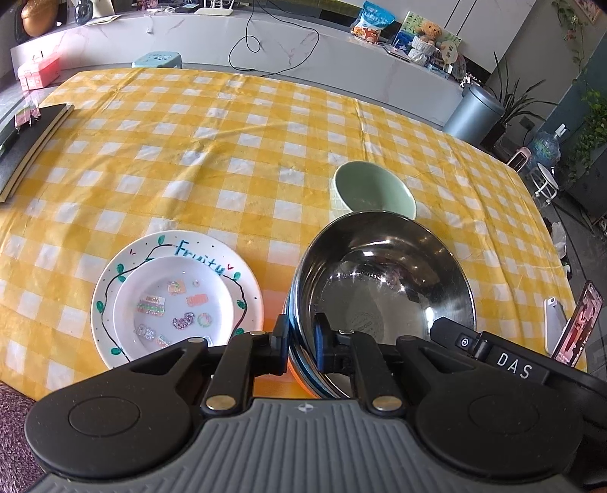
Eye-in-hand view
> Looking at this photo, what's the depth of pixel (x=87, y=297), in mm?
about 205 mm
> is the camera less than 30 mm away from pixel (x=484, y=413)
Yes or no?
no
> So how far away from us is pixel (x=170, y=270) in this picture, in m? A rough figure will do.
about 0.22 m
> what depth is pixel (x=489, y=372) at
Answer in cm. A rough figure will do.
about 6 cm
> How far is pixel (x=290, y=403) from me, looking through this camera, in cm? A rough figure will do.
about 6 cm
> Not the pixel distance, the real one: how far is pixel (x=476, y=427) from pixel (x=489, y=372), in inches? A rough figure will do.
about 1 in
